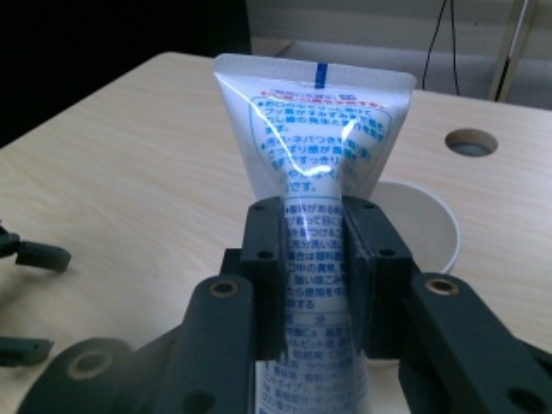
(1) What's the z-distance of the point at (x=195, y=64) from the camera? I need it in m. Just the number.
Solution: 0.622
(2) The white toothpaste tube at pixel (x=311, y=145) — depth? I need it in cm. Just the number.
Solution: 11.2
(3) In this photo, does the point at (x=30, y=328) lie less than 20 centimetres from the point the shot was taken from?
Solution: No.
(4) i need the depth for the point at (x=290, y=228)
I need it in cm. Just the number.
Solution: 9.8
